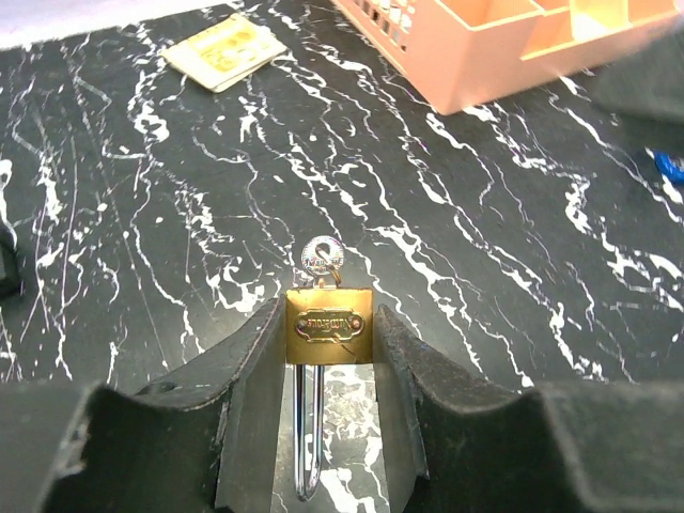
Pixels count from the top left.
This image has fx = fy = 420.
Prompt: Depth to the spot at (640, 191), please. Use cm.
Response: Around 37.8 cm.

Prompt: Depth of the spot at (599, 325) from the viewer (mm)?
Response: Its depth is about 303 mm.

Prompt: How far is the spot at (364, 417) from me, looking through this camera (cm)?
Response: I'd say 26.0 cm.

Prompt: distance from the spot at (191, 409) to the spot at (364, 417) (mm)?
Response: About 224 mm, straight-line.

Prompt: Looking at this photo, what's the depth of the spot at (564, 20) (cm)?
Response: 42.3 cm.

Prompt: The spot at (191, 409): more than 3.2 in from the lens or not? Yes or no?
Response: no

